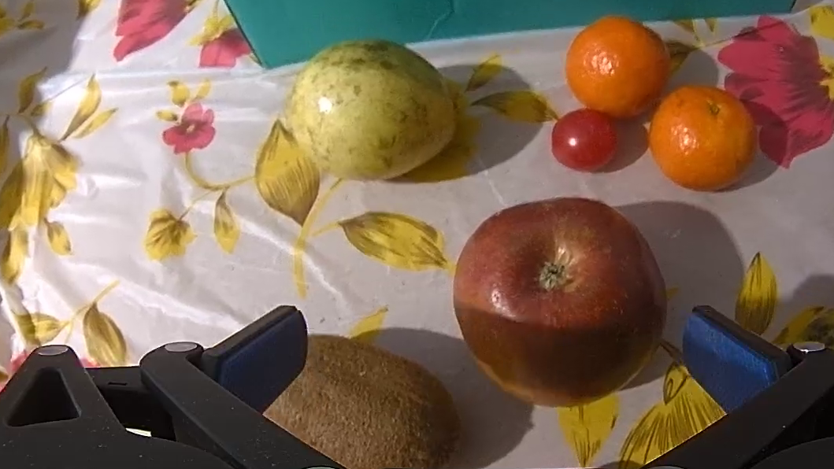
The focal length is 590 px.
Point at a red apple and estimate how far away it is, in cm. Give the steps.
Location: (558, 282)
Edges: (457, 318), (664, 286)
Apparent size = √((664 − 457)² + (318 − 286)²) = 209 px
Real size ≈ 6.5 cm
Distance = focal length × real size ÷ apparent size = 590 × 6.5 ÷ 209 = 18.3 cm
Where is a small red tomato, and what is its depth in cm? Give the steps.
Location: (584, 137)
Edges: (551, 140), (616, 140)
Apparent size = 616 − 551 = 65 px
Real size ≈ 2.7 cm
Distance = focal length × real size ÷ apparent size = 590 × 2.7 ÷ 65 = 24.5 cm
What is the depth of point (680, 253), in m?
0.226
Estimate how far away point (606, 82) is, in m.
0.232
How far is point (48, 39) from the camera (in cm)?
32.7
